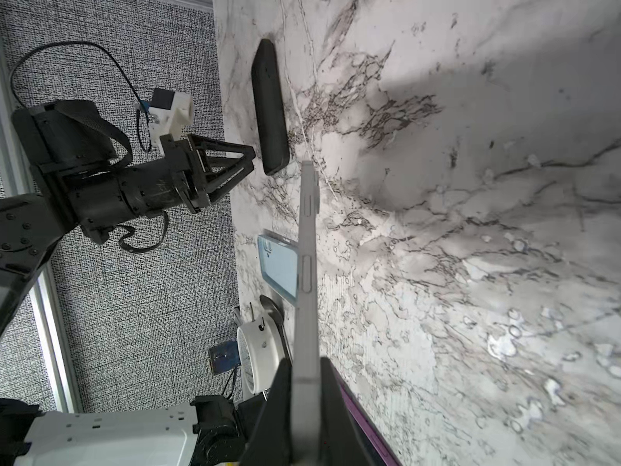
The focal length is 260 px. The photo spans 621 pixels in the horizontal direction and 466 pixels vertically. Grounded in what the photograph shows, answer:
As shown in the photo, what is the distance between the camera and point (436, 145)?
0.152m

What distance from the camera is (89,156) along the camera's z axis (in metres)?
0.267

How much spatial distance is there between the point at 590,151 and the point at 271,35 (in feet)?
1.119

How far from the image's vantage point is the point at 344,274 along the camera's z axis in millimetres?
250

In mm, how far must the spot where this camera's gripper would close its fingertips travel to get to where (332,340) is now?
202

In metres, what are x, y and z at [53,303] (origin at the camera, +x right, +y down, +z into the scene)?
(-0.533, 0.136, 0.537)

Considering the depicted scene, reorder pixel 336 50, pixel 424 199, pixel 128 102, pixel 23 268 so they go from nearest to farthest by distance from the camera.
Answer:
1. pixel 424 199
2. pixel 336 50
3. pixel 23 268
4. pixel 128 102

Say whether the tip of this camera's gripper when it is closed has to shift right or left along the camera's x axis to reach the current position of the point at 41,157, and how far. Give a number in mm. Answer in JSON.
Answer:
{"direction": "left", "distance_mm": 267}

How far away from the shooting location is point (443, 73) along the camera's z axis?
0.142 meters

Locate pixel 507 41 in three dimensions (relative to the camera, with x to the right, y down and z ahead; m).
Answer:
(0.089, -0.080, 0.115)

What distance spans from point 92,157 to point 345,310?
0.301 metres

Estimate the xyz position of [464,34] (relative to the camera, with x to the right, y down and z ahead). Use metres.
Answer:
(0.078, -0.094, 0.130)

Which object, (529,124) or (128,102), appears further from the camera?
(128,102)

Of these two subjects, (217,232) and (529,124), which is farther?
(217,232)

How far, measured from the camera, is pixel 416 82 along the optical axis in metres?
0.157

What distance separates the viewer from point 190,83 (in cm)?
61.3

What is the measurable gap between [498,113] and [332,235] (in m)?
0.163

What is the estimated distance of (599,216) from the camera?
0.100 metres

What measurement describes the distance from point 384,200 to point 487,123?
7.9cm

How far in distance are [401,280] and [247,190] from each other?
379 millimetres

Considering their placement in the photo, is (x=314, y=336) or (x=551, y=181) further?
(x=551, y=181)

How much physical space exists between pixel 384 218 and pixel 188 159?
0.753 feet

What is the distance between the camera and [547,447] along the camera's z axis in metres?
0.126

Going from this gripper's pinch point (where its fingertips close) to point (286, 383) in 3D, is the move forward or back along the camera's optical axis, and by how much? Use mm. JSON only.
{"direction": "back", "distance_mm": 17}

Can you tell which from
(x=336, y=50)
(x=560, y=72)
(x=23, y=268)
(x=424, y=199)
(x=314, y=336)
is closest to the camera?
(x=314, y=336)

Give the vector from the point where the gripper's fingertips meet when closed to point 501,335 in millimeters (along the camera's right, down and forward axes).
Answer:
(100, 1, 40)

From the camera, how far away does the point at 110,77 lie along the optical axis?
1.773 ft
